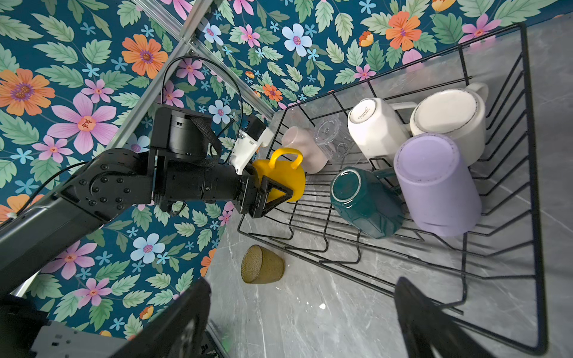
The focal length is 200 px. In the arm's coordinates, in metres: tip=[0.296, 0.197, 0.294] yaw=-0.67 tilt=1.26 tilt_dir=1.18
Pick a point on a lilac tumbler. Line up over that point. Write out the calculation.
Lilac tumbler: pixel (432, 173)
Going straight down, the gripper lands at: (440, 331)
Gap right in the image ≈ 0.071 m (measured in the arm's xy plane; from this camera angle, the point appears left of the landing spot)
Gap up in the image ≈ 0.107 m
Image right, in the arm's axes = (cos(yaw), sin(yaw)) = (cos(-0.67), sin(-0.67)) = (0.784, -0.621)
Image up, in the arm's axes = (-sin(yaw), cos(yaw)) = (0.621, 0.784)
Move = gap right × image right + gap up × image up = 0.071 × (0.784, -0.621) + 0.107 × (0.621, 0.784) = (0.122, 0.040) m
New position = tip + move = (0.296, 0.197) + (0.122, 0.040) = (0.418, 0.237) m
Distance to move = √(0.122² + 0.040²) = 0.128 m
Lined up before moving (within 0.02 m)? 0.128 ≥ 0.02, so no
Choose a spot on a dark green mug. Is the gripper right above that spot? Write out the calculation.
Dark green mug: pixel (367, 203)
Going straight down, the gripper lands at: (440, 331)
Gap right in the image ≈ -0.009 m
Gap up in the image ≈ 0.123 m
Image right, in the arm's axes = (cos(yaw), sin(yaw)) = (cos(-0.67), sin(-0.67)) = (0.784, -0.621)
Image up, in the arm's axes = (-sin(yaw), cos(yaw)) = (0.621, 0.784)
Move = gap right × image right + gap up × image up = -0.009 × (0.784, -0.621) + 0.123 × (0.621, 0.784) = (0.069, 0.102) m
New position = tip + move = (0.296, 0.197) + (0.069, 0.102) = (0.365, 0.299) m
Distance to move = √(0.069² + 0.102²) = 0.123 m
Lined up (within 0.02 m)? 0.123 ≥ 0.02, so no
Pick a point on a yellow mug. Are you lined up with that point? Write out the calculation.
Yellow mug: pixel (285, 172)
Going straight down, the gripper lands at: (440, 331)
Gap right in the image ≈ -0.137 m
Gap up in the image ≈ 0.226 m
Image right, in the arm's axes = (cos(yaw), sin(yaw)) = (cos(-0.67), sin(-0.67)) = (0.784, -0.621)
Image up, in the arm's axes = (-sin(yaw), cos(yaw)) = (0.621, 0.784)
Move = gap right × image right + gap up × image up = -0.137 × (0.784, -0.621) + 0.226 × (0.621, 0.784) = (0.033, 0.262) m
New position = tip + move = (0.296, 0.197) + (0.033, 0.262) = (0.329, 0.459) m
Distance to move = √(0.033² + 0.262²) = 0.264 m
Lined up (within 0.02 m)? 0.264 ≥ 0.02, so no
